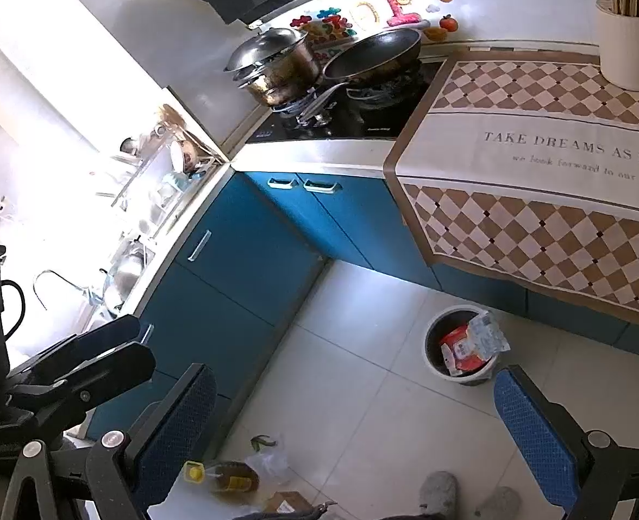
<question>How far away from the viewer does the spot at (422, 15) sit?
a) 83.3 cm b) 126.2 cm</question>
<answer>a</answer>
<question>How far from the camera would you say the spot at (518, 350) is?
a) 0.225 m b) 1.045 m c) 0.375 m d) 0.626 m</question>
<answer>b</answer>
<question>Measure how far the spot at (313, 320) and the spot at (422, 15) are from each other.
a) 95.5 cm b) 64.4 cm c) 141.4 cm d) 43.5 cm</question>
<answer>c</answer>
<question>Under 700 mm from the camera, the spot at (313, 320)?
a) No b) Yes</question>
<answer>a</answer>
